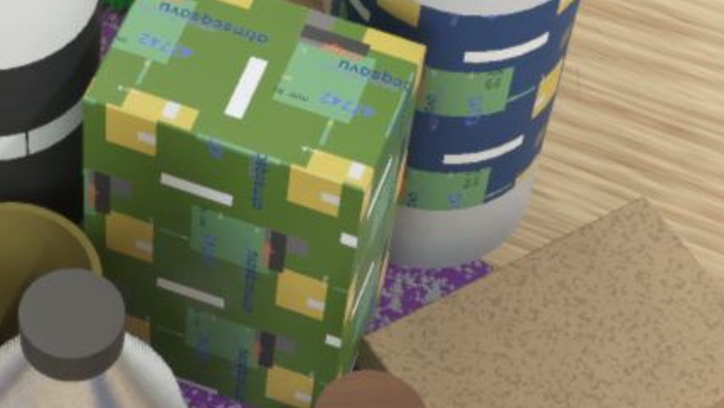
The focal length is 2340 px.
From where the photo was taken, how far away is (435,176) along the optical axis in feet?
2.818

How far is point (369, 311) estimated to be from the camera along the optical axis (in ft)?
2.867

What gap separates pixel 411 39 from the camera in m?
0.800

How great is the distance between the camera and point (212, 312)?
824 millimetres

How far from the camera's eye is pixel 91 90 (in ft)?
2.458

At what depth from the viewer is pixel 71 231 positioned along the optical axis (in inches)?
31.69

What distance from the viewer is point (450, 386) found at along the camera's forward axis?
0.854 meters

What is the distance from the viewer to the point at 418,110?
2.720ft
